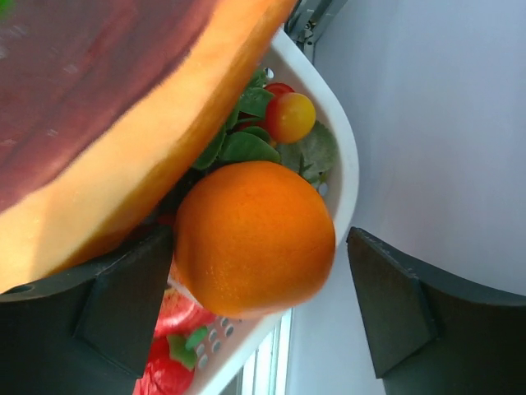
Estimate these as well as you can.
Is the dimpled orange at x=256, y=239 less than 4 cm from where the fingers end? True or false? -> true
